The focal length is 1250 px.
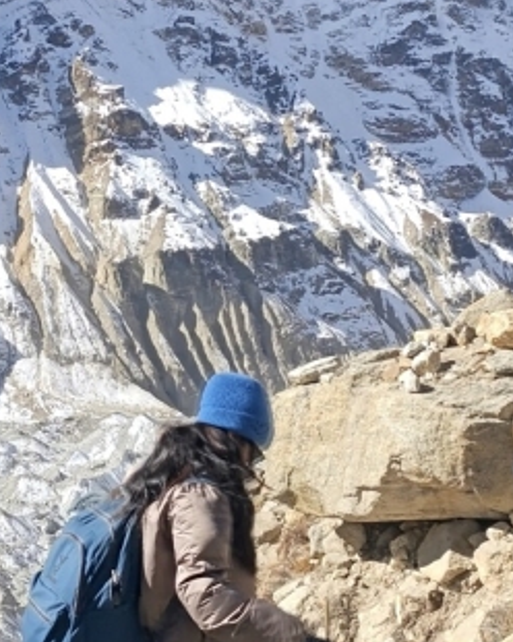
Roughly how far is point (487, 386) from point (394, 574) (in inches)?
59.0

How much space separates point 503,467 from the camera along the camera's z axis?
28.2ft

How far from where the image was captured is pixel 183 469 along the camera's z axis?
3655 mm

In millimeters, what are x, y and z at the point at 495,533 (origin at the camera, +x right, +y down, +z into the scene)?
(1616, 1437, 8710)

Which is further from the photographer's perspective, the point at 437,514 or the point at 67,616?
the point at 437,514

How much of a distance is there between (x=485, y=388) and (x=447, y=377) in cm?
46

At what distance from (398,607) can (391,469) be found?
3.04ft

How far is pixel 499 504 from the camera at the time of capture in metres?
8.68

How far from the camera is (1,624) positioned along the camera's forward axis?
69.9 metres

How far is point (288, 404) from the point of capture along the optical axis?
1029 cm

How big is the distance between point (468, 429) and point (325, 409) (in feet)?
4.92

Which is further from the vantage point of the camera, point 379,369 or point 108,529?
point 379,369

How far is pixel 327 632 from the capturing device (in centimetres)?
869

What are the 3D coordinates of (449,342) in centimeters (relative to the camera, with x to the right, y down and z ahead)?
(154, 17, 1013)

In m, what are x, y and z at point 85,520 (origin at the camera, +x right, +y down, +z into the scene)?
(-0.50, 0.58, 3.66)

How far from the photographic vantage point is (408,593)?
8667mm

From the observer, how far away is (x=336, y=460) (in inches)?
368

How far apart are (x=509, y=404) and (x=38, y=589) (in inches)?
224

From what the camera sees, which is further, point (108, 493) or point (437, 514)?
point (437, 514)

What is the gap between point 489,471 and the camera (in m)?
8.60

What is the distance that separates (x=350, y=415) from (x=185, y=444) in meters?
5.90
